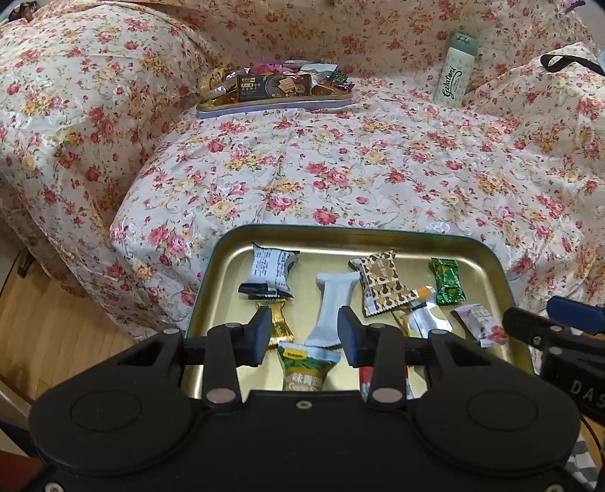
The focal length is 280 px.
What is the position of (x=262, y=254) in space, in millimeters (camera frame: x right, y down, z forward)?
(-42, 8, 281)

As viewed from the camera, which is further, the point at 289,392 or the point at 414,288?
the point at 414,288

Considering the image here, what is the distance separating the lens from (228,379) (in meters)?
0.066

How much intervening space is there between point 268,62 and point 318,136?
0.321 metres

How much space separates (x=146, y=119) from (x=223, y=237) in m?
0.335

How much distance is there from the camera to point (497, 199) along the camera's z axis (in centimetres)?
34.0

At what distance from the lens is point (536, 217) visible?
1.038ft

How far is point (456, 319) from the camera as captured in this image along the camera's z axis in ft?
0.837

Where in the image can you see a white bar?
[332,302]

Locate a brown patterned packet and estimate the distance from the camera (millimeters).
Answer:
[381, 287], 264 millimeters

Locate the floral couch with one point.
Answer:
(358, 178)

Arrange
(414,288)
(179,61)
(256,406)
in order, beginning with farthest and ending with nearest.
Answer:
(179,61) > (414,288) > (256,406)

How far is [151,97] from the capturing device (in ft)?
1.337

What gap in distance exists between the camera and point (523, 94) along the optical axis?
0.393m

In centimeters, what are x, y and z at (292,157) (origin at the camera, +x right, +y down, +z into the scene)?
(-1.9, -12.9, 39.5)

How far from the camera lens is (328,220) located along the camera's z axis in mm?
316

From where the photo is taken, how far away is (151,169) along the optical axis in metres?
0.389

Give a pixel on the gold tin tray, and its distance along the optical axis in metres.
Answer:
(227, 256), 0.301 metres

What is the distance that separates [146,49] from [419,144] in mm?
527

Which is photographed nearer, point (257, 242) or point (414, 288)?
point (414, 288)

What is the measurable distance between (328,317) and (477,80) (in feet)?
2.133
